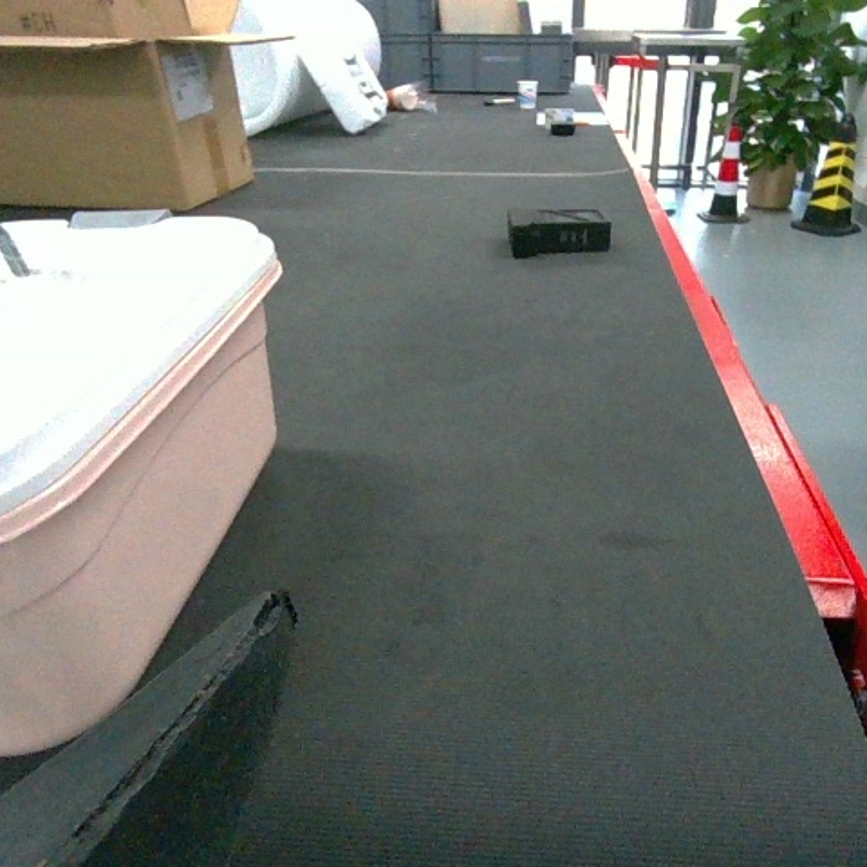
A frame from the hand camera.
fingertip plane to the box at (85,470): 14.2 cm.
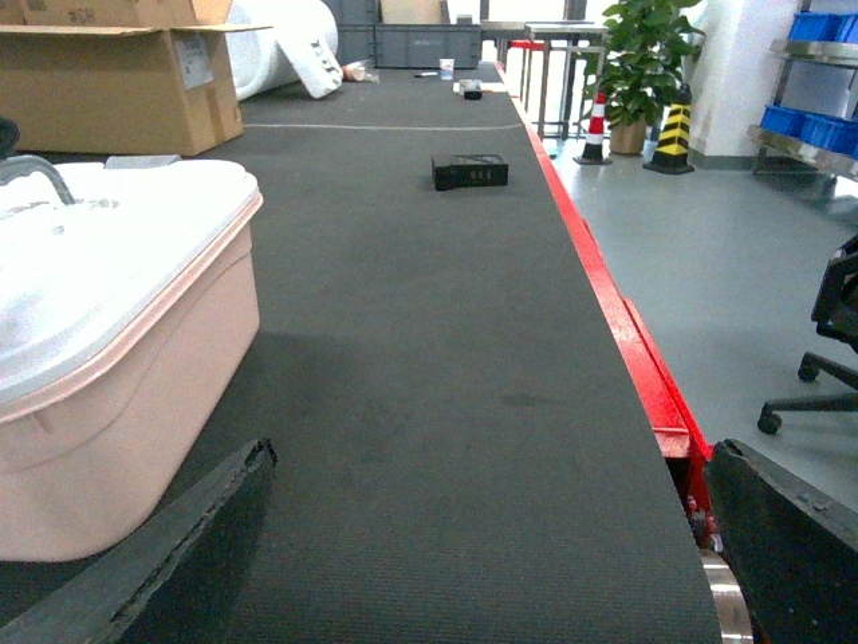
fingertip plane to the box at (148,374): 17.7 cm.
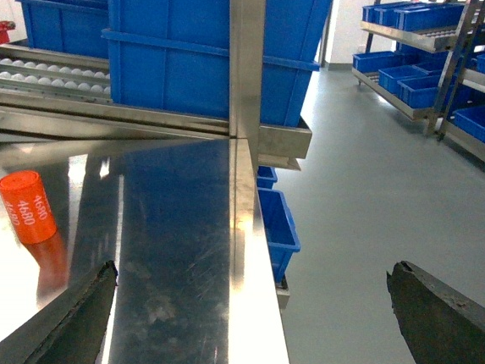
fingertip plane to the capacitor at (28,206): 26.2 cm.
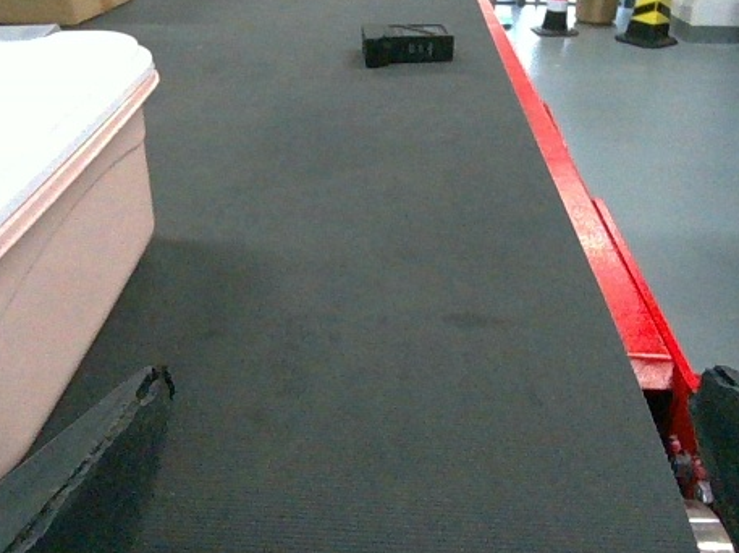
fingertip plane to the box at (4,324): 16.0 cm.
